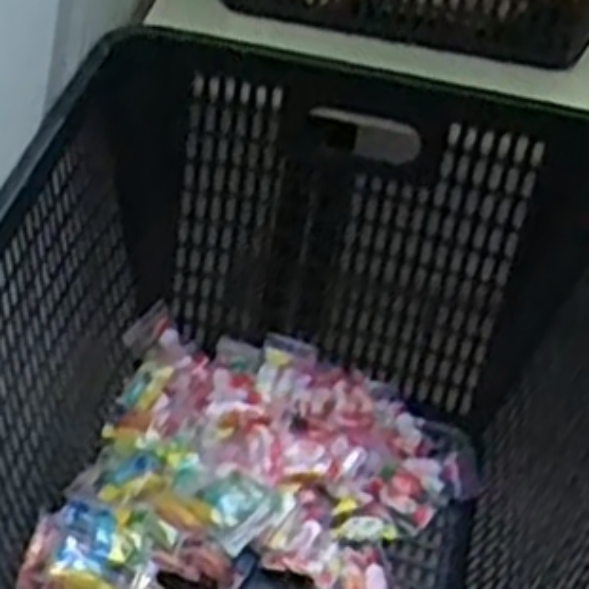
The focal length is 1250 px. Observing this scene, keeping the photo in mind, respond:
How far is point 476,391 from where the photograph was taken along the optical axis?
44.56 inches

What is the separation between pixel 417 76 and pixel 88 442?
0.406 meters

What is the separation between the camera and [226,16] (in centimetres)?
107.7

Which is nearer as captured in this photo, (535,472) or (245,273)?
(535,472)

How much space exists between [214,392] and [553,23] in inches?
16.37

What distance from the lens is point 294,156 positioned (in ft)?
3.433

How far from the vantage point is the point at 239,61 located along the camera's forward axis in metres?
1.006

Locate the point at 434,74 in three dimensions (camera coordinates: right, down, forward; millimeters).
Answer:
(110, -174, 1004)

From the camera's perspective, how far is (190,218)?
3.579ft

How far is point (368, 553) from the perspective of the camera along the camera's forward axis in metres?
1.026

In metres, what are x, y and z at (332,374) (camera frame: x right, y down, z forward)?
(0.034, 0.072, 1.136)

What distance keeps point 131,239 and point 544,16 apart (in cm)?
38.7

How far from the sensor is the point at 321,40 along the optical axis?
102.7 centimetres

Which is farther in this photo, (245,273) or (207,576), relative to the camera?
(245,273)

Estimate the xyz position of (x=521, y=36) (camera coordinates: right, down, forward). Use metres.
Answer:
(0.183, -0.209, 1.035)

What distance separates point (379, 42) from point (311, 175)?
125mm

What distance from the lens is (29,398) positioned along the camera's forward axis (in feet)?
3.037

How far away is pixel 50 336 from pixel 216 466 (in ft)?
0.599

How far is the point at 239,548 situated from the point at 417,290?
27.3cm

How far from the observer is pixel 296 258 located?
1.103 m
